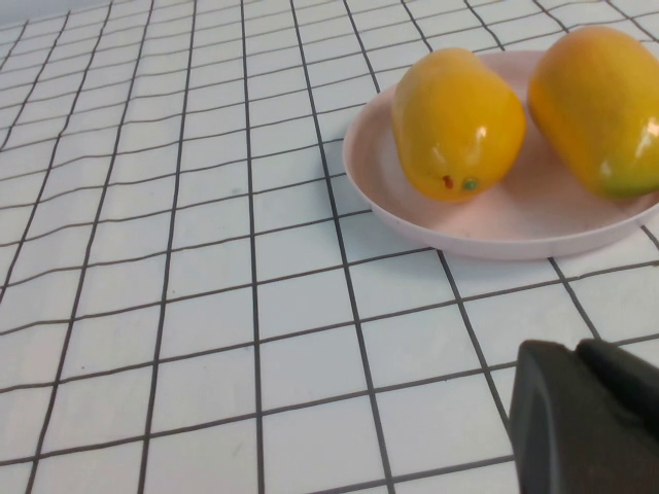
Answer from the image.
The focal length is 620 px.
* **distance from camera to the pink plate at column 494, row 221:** 33.1 cm.
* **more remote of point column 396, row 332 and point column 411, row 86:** Point column 411, row 86.
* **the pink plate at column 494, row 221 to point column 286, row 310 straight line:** 12.0 cm.
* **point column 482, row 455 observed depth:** 23.9 cm.
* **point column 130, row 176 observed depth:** 45.1 cm.
